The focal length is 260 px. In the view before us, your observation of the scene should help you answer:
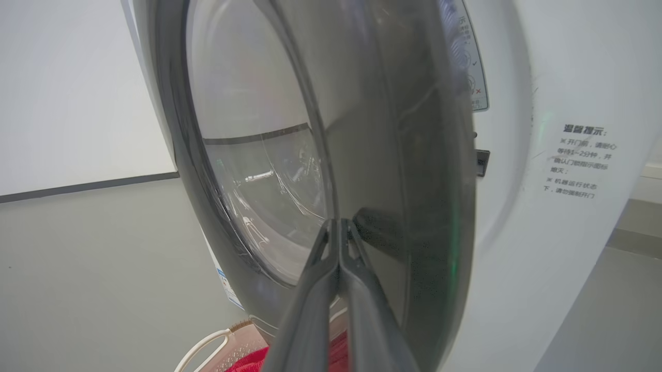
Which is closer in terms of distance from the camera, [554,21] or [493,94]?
[554,21]

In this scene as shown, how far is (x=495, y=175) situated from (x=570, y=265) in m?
0.073

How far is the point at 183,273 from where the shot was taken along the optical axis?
770 mm

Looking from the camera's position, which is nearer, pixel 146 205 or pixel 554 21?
pixel 554 21

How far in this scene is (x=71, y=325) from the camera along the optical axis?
1.977 feet

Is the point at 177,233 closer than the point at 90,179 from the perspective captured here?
Yes

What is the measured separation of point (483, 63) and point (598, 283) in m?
0.859

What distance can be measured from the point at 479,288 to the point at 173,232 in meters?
1.078

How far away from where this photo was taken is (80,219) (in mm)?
1110

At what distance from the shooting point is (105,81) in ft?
3.821

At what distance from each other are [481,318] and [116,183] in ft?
6.010

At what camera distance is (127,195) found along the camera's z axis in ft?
4.358

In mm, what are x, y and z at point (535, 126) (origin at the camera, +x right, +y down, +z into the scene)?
(119, -33, 143)

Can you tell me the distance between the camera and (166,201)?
1236 millimetres

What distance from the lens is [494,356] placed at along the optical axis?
0.705 feet

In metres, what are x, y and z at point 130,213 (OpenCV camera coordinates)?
(-0.914, 0.135, 1.142)

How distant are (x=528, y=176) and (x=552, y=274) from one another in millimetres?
72

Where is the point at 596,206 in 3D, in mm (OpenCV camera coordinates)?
(153, 13, 139)

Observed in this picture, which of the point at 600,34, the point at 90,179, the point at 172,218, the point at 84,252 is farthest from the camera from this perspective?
the point at 90,179

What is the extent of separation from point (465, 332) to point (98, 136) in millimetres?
1759

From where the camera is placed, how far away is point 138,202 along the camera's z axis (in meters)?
1.239

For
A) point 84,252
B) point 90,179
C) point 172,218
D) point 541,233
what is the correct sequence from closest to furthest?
point 541,233, point 84,252, point 172,218, point 90,179

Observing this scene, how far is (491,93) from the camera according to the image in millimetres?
162
